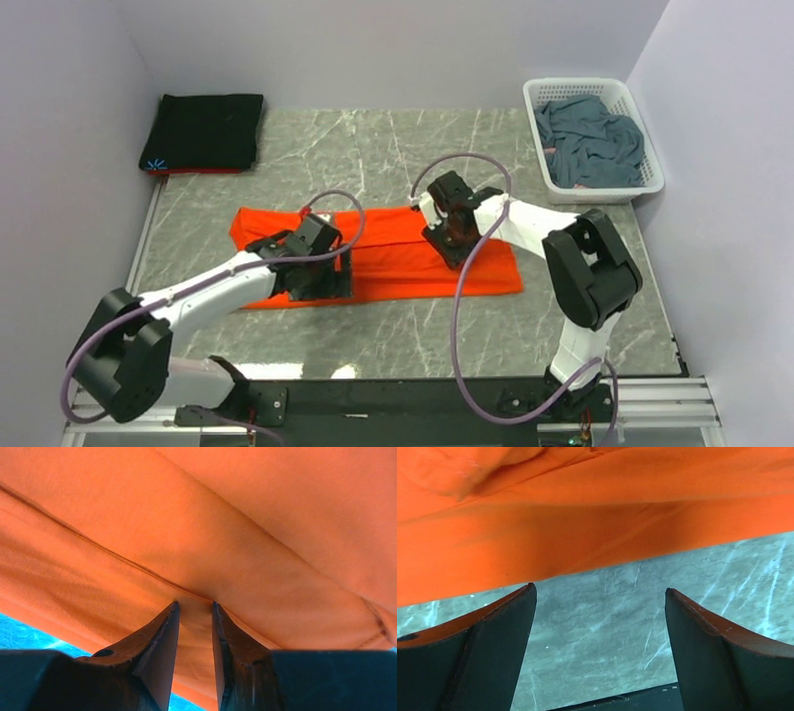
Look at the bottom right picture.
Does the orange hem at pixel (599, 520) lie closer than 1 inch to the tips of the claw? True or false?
false
